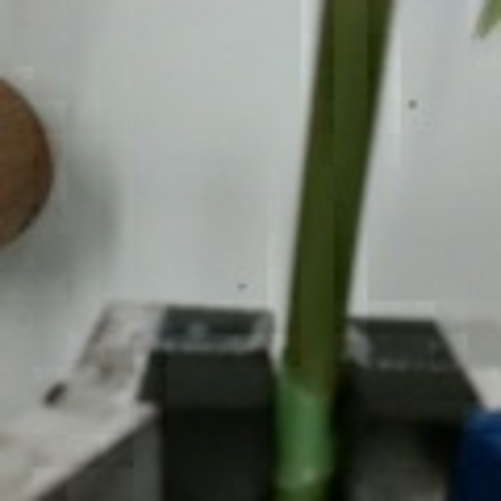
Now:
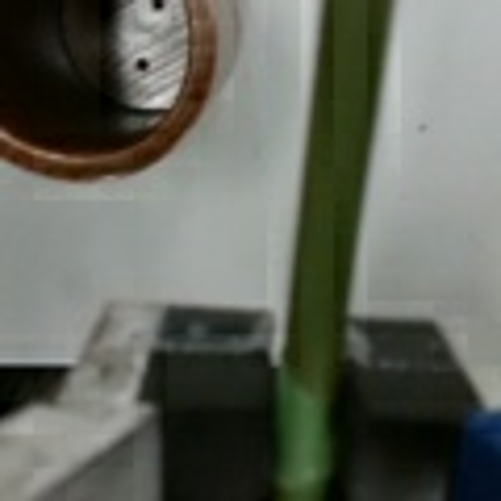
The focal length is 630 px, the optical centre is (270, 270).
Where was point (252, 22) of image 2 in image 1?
[68, 161]
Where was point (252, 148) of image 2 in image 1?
[64, 282]
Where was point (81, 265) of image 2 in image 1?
out of view
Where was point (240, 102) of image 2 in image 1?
[52, 236]
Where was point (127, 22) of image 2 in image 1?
out of view
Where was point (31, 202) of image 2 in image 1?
out of view
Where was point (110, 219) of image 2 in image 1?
out of view
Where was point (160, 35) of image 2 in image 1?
out of view
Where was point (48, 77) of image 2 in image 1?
out of view
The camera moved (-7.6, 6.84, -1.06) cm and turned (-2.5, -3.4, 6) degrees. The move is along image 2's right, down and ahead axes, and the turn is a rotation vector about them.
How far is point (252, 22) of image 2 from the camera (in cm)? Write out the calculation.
Match in image 1: (68, 161)
Lens distortion: small
Without the rotation = (68, 161) rotated by (2.5, 3.4, -6) degrees = (96, 154)
Shift in x = 96 − 252 = -156 px
Pixels from centre = 96 − 270 = -174 px
Depth = (focal length × move right − pixels from centre × move ahead) ÷ shift = (630 × (-7.6) − (-174) × (-1.06)) ÷ (-156) = (-4788 − 184.44) ÷ (-156) = -4972.44 ÷ (-156) = 31.9 cm
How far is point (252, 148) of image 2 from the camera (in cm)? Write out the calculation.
Match in image 1: (64, 282)
Lens distortion: small
Without the rotation = (64, 282) rotated by (2.5, 3.4, -6) degrees = (106, 274)
Shift in x = 106 − 252 = -146 px
Pixels from centre = 106 − 270 = -164 px
Depth = (focal length × move right − pixels from centre × move ahead) ÷ shift = (630 × (-7.6) − (-164) × (-1.06)) ÷ (-146) = (-4788 − 173.84) ÷ (-146) = -4961.84 ÷ (-146) = 34.0 cm
